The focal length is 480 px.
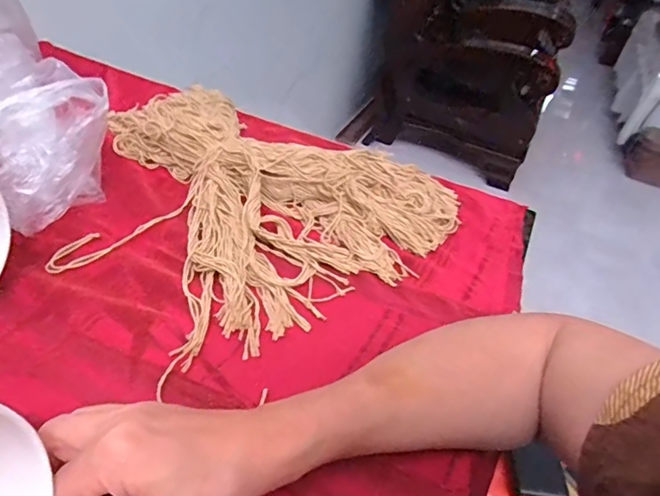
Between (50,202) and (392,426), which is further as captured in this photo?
(50,202)

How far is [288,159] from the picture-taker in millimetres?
511

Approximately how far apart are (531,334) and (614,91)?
2.54 metres

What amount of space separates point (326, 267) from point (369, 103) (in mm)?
1693

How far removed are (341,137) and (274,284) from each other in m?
2.02

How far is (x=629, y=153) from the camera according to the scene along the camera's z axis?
7.512 ft

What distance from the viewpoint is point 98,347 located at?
0.37 meters

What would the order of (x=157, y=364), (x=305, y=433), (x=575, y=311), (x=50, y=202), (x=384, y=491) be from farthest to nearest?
(x=575, y=311) → (x=50, y=202) → (x=157, y=364) → (x=384, y=491) → (x=305, y=433)

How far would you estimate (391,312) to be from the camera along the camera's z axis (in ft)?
1.38

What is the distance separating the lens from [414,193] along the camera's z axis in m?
0.52

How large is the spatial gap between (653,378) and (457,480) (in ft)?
0.44

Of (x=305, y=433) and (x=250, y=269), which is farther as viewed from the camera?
(x=250, y=269)

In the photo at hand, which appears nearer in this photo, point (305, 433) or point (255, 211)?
point (305, 433)

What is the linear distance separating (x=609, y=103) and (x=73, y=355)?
2.73m

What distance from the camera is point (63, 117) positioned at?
0.46 m

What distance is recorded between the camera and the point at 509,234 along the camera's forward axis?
1.703 ft

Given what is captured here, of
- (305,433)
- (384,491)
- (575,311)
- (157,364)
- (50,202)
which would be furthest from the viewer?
(575,311)

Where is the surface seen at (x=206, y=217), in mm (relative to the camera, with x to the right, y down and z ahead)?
(-122, -30, 472)

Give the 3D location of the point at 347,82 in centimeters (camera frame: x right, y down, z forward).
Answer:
(7.1, -65.2, 188.9)

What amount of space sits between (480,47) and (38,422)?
1.81m

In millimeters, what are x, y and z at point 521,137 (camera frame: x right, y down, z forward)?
(748, -432, 1871)

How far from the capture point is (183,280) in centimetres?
41.1

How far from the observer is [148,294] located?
403 mm
